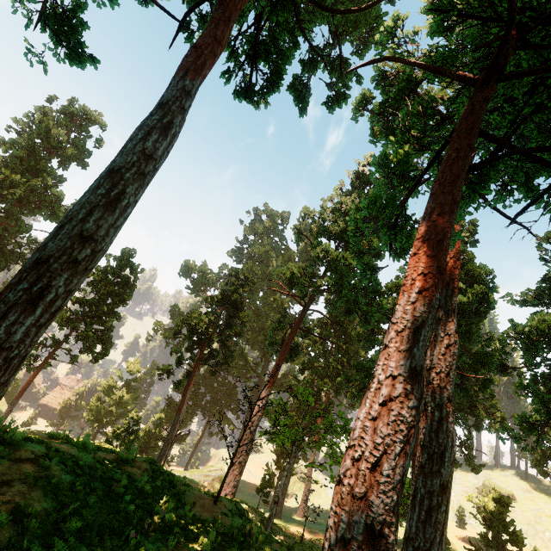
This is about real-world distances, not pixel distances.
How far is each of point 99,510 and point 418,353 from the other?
26.5 ft

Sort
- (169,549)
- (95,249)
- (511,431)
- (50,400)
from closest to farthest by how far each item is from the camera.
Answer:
(95,249), (169,549), (511,431), (50,400)

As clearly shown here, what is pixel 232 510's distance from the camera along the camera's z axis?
41.2ft

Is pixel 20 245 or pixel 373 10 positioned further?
pixel 20 245

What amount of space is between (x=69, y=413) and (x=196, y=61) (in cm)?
7933

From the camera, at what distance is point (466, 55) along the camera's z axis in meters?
6.23

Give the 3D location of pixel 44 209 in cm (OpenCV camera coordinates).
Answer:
(-3309, -943, 3944)

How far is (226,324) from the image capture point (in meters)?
33.6

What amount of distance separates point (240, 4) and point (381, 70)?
5568 mm

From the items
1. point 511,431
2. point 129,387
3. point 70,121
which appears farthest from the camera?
point 129,387

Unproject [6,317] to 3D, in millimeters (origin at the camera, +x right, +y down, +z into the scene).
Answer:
(-4917, 763, 5035)

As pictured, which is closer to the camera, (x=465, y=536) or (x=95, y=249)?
(x=95, y=249)

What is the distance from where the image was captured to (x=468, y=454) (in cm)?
3550

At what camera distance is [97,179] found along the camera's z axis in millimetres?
6363

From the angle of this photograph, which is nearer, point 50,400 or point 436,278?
point 436,278

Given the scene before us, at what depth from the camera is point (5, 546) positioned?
14.1ft

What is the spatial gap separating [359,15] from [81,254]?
17033mm

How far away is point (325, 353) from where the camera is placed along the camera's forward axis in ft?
122

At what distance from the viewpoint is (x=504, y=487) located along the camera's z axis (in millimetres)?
63312

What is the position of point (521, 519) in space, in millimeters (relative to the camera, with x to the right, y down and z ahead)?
(47648, 47315, 53406)

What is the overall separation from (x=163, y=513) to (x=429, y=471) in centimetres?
798

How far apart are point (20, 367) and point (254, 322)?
54.8 m

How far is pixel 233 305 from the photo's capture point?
33875 millimetres
